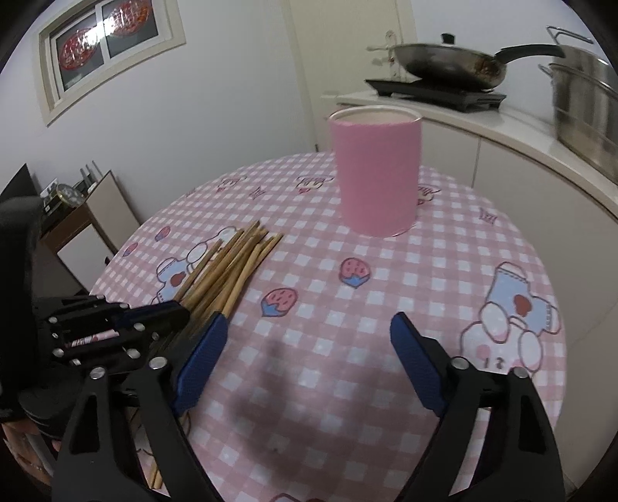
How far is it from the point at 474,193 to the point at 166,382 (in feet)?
1.112

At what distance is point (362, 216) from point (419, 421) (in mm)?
172

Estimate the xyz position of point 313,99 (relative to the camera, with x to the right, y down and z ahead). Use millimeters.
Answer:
(40, -1018, 1365)

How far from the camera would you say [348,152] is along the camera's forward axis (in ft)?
0.577

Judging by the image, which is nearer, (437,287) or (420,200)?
(437,287)

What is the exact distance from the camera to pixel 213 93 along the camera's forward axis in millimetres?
1167

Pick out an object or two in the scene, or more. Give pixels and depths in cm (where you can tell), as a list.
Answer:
- white counter (501, 127)
- cup (377, 177): 17.8 cm
- steel pot (586, 104)
- wok (444, 61)
- low cabinet (92, 228)

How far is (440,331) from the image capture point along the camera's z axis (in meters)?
0.141

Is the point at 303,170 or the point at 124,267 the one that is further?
the point at 303,170

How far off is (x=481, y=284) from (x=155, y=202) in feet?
5.538

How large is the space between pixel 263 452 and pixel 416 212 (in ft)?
0.833

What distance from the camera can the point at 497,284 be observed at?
0.152 meters

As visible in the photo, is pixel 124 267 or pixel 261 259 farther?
pixel 124 267

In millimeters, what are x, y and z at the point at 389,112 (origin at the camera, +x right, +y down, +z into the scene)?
(77, -133, 191)

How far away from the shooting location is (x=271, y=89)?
1332mm

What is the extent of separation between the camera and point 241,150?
148.8cm

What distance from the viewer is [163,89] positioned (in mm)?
980

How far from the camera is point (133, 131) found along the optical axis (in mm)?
1017
